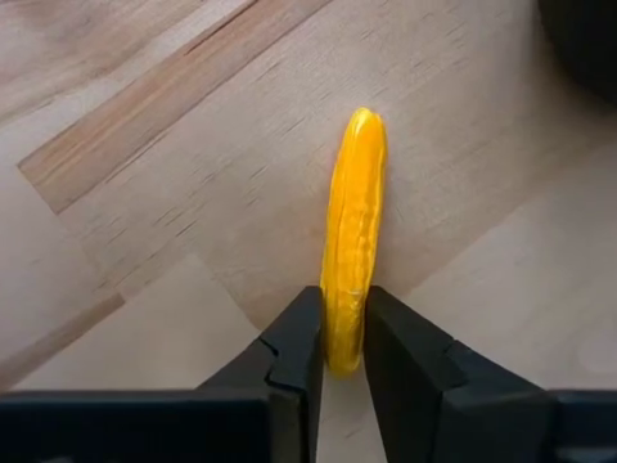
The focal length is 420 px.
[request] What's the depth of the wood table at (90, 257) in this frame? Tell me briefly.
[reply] From the viewpoint of this photo, the wood table at (90, 257) is 0.109 meters away.
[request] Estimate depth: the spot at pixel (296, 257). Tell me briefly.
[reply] The camera is separated from the spot at pixel (296, 257) by 0.114 meters.
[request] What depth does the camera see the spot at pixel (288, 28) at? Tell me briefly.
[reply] The spot at pixel (288, 28) is at a depth of 0.110 meters.
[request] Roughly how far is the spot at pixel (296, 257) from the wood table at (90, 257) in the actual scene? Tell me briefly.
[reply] The distance from the spot at pixel (296, 257) to the wood table at (90, 257) is 0.054 meters.
